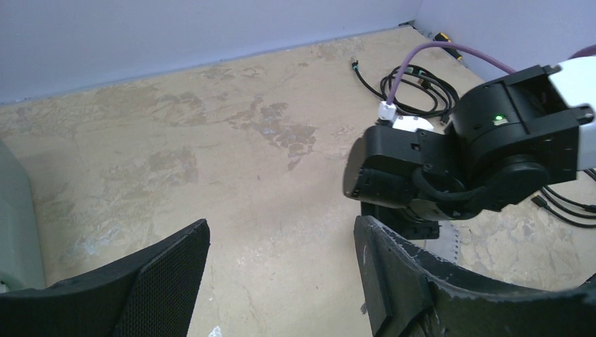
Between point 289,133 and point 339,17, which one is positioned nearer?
point 289,133

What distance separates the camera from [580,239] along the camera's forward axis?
487 millimetres

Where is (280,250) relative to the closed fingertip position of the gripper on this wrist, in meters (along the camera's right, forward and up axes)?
(-0.023, 0.277, -0.087)

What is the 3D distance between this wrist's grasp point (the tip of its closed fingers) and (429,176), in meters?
0.141

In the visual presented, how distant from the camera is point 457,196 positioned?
0.229 meters

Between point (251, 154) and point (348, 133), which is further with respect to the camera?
point (348, 133)

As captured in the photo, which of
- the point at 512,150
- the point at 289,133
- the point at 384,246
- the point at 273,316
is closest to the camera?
the point at 384,246

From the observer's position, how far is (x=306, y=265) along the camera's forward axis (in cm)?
41.5

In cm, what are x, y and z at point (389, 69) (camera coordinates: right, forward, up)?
(21.3, 73.6, 24.8)

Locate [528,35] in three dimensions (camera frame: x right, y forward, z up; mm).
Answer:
(516, 680, 310)

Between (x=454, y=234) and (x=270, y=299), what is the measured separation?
293 mm

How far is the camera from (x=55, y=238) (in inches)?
15.85

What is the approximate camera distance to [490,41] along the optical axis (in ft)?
2.495

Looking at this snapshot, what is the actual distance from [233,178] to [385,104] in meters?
0.261

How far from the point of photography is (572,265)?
17.95 inches

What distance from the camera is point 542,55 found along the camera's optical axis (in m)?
0.668

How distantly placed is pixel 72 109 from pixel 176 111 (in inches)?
7.36

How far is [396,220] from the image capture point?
329 mm

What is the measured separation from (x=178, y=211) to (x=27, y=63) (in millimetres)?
422

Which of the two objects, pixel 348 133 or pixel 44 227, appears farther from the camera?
pixel 348 133

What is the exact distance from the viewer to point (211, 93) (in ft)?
2.023

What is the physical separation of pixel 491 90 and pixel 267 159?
0.365m

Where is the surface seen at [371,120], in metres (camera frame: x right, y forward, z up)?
(0.140, 0.614, 0.103)

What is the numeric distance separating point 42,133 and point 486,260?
0.748m

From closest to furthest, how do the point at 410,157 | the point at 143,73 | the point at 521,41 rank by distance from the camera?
1. the point at 410,157
2. the point at 143,73
3. the point at 521,41

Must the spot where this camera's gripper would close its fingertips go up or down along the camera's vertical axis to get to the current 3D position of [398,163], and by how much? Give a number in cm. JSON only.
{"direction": "up", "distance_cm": 3.1}

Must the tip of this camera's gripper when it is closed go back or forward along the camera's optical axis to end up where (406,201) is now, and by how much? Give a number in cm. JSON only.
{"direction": "forward", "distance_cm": 11.1}
